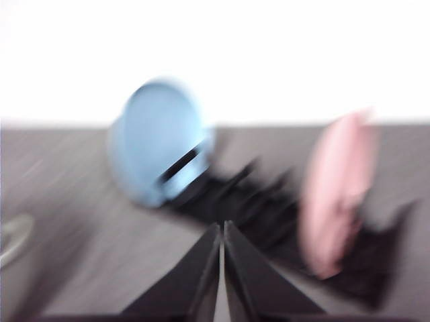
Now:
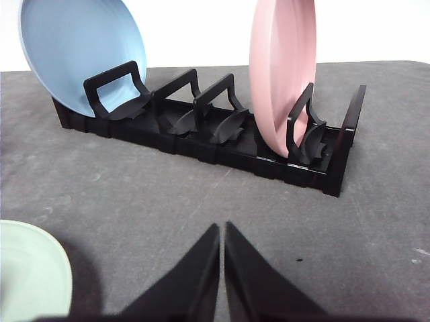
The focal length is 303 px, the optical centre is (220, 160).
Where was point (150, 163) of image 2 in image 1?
hidden
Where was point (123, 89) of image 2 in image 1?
[187, 169]
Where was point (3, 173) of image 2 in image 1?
[96, 259]
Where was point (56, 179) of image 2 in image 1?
[138, 270]
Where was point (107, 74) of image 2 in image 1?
[176, 168]
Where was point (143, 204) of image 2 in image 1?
hidden
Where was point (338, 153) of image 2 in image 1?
[383, 285]
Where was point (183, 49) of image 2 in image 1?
[236, 113]
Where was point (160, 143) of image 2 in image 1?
hidden
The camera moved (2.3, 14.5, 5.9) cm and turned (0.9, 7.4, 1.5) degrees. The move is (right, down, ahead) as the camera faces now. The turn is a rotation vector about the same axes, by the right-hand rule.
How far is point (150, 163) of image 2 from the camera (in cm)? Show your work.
In image 1: hidden, so can't triangulate
Depth by eye ~ 37.6 cm
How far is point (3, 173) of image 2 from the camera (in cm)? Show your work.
In image 1: (96, 259)
Lens distortion: small
Without the rotation = (96, 259) rotated by (-0.9, -7.4, -1.5) degrees = (50, 275)
Parallax in y = 275 - 173 = 102 px
Pixels from centre = 275 - 160 = 115 px
Depth = (focal length * move down - pixels from centre * move ahead) / parallax = (303 * 14.5 - 115 * 5.9) / 102 = (4393.5 - 678.5) / 102 = 3715 / 102 = 36.4 cm
